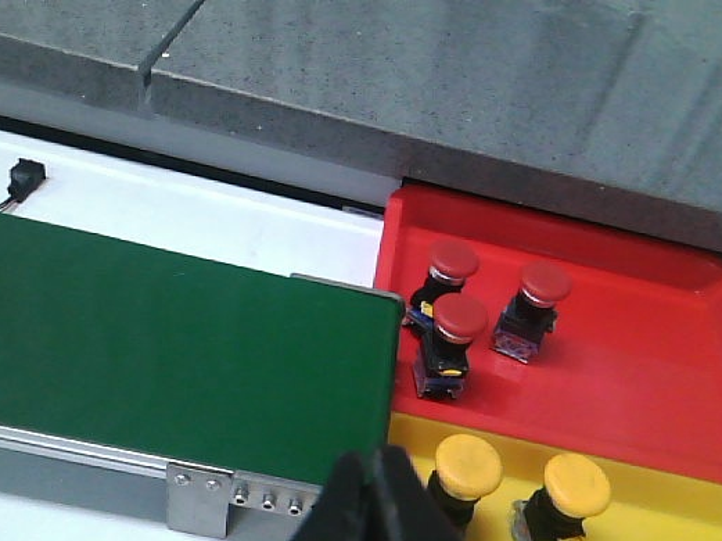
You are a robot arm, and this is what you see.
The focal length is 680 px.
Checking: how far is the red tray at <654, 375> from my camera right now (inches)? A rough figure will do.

approximately 22 in

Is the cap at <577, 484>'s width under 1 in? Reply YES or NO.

NO

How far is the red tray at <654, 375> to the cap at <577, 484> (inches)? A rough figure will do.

approximately 8 in

